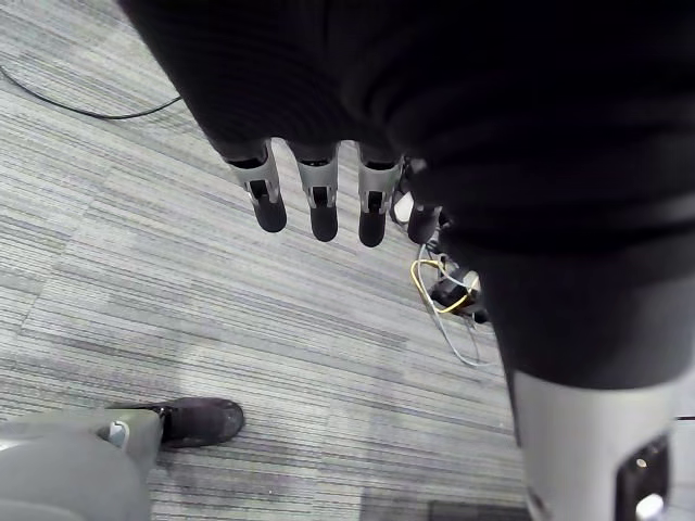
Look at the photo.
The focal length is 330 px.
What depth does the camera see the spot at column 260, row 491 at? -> ~19.9 in
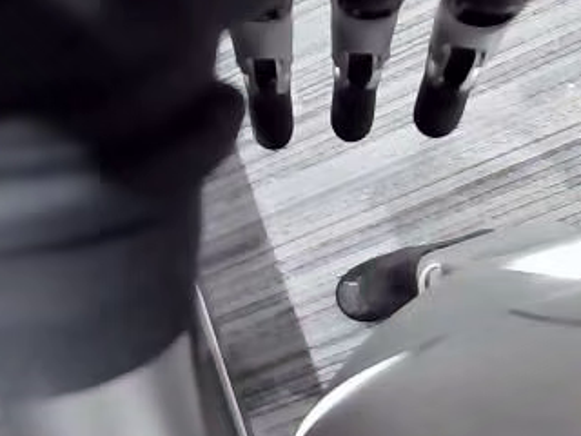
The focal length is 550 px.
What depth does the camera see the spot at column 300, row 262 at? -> ~23.8 in
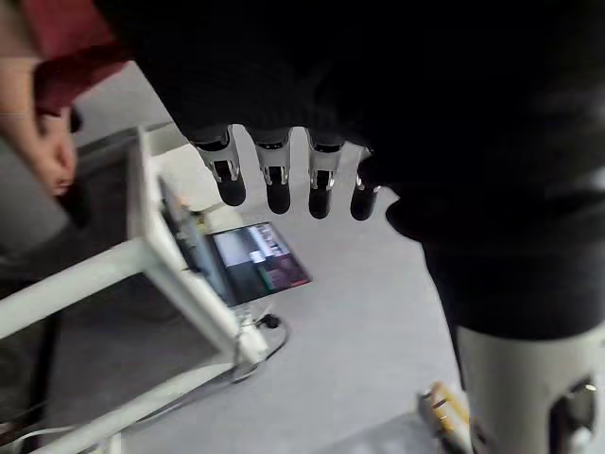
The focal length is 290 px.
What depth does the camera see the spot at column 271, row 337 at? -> ~32.4 in
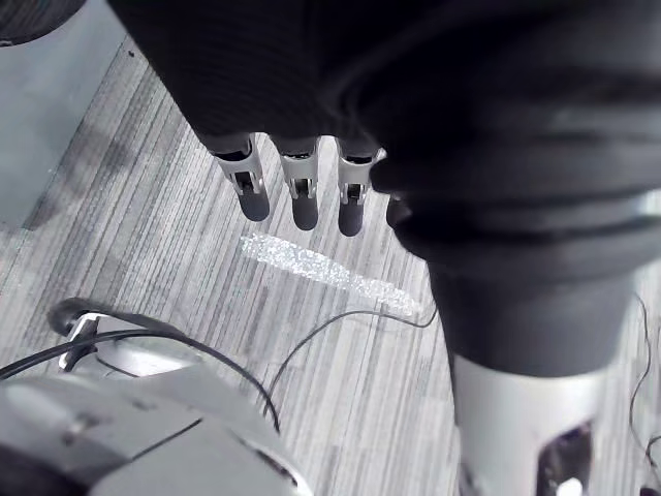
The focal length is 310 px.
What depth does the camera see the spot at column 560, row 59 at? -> ~1.6 in
